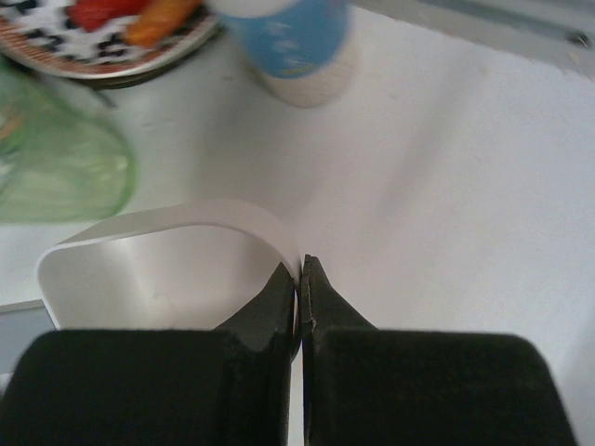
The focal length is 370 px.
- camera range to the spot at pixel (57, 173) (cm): 18.7
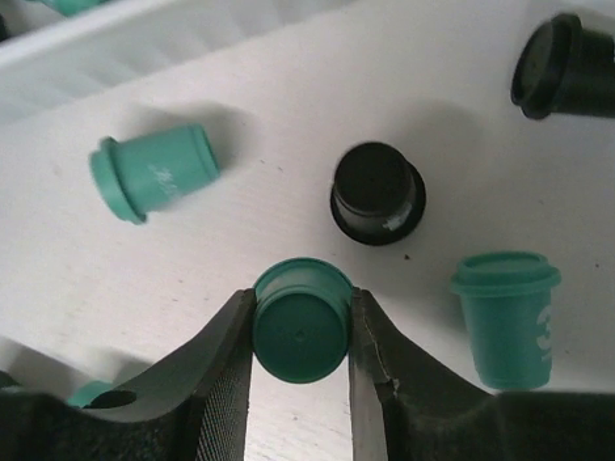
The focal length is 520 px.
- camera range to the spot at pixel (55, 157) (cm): 23.1
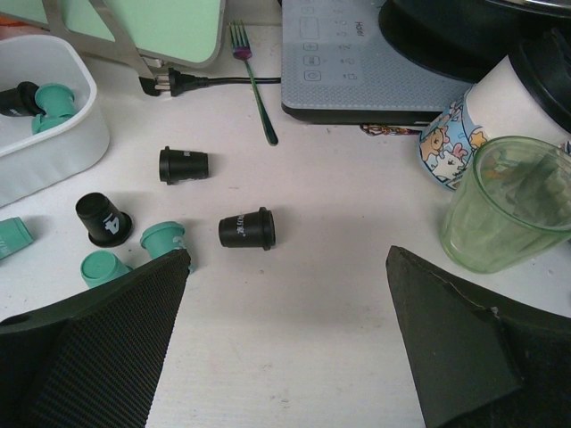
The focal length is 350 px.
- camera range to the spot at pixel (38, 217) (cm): 31.6
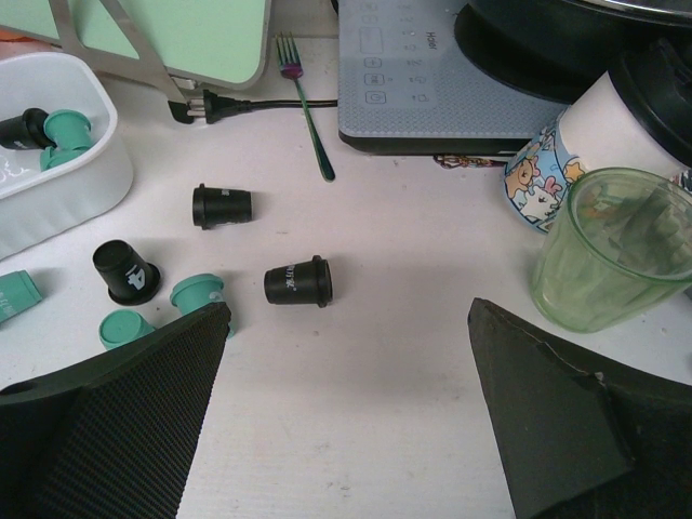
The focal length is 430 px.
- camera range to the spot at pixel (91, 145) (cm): 36.8
